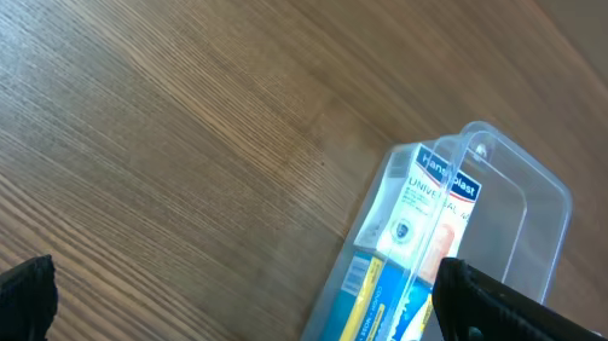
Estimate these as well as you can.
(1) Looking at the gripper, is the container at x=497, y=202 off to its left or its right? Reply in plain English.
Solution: To reach the container, the hand has to go right.
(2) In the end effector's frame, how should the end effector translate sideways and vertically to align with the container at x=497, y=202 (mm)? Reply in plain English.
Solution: To line the gripper up with the container at x=497, y=202 in its own frame, it should move 264 mm to the right and 170 mm down.
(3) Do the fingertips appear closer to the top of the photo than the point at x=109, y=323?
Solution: Yes.
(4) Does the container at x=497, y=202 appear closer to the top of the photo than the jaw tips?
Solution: Yes.
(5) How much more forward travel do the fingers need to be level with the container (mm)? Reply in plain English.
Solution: The axial distance from the jaws to the container is 271 mm.
